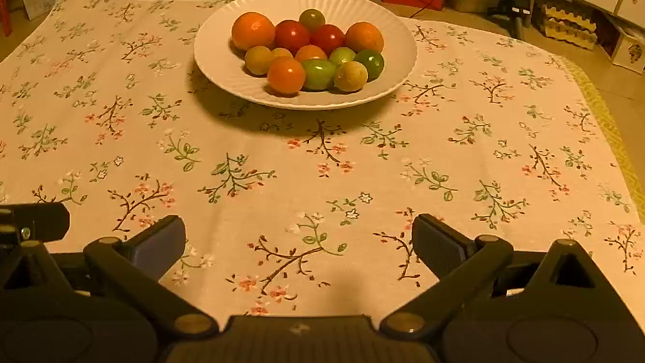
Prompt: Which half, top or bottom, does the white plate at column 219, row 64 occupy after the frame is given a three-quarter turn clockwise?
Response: bottom

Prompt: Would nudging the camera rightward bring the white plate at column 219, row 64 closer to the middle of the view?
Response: no

